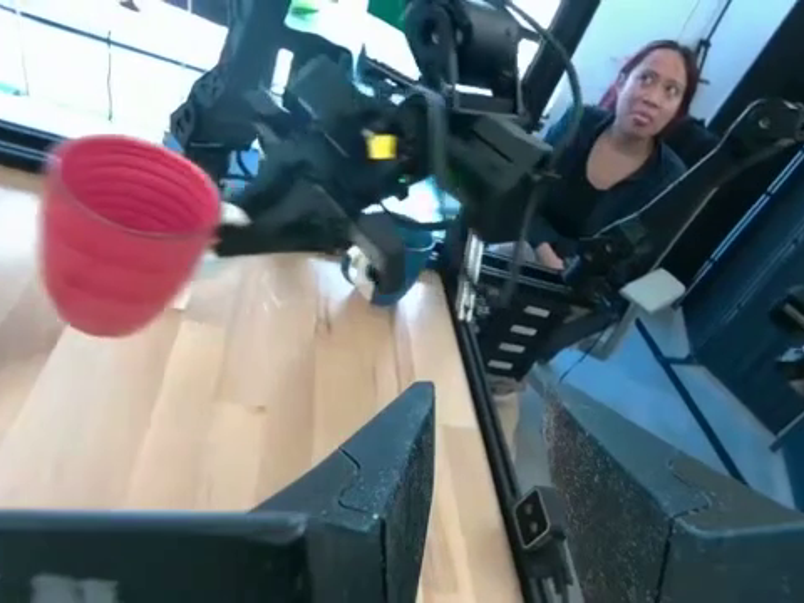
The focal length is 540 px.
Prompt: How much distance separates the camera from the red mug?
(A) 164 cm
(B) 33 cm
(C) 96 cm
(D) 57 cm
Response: B

